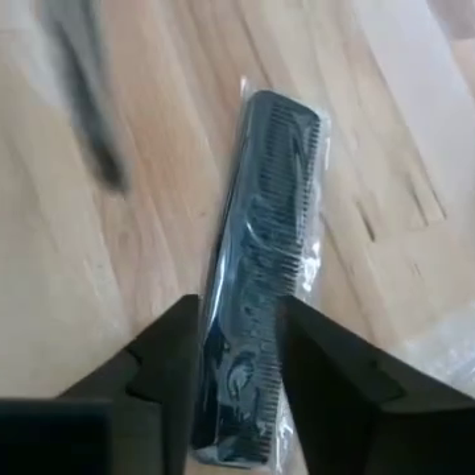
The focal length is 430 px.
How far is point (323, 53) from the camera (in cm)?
17.6
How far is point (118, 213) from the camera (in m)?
0.135
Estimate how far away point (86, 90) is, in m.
0.144
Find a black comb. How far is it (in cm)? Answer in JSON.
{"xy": [257, 226], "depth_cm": 14.5}
